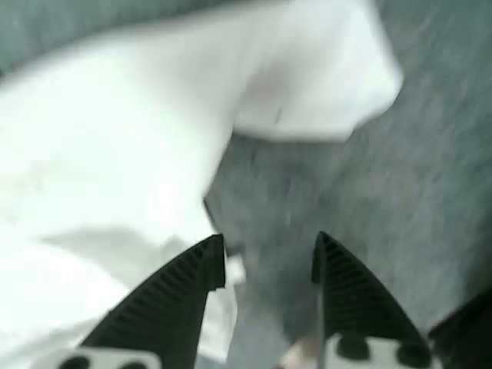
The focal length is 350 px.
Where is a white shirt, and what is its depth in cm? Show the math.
Location: (115, 154)
Edge pixels: (78, 43), (203, 208)
Span in the image = √((203 − 78)² + (208 − 43)²) = 207 px
Physical span ≈ 13.3 cm
Distance from the camera = focal length × physical span ÷ span in the image = 350 × 13.3 ÷ 207 = 22.5 cm
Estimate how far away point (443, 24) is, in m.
0.209
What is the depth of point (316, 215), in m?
0.236
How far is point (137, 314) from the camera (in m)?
0.090
